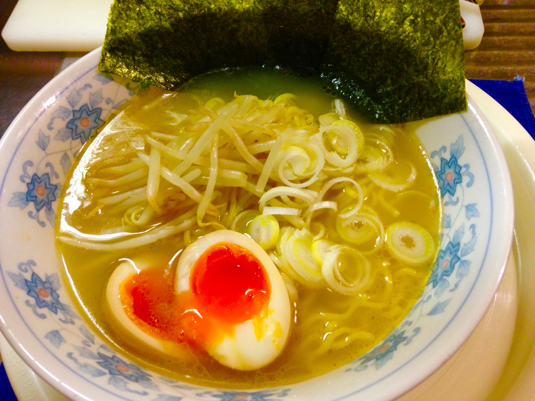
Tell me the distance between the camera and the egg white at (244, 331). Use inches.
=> 7.0
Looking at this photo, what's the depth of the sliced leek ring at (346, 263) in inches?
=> 8.0
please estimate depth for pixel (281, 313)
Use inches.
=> 7.2
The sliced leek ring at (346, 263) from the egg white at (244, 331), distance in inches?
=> 2.1
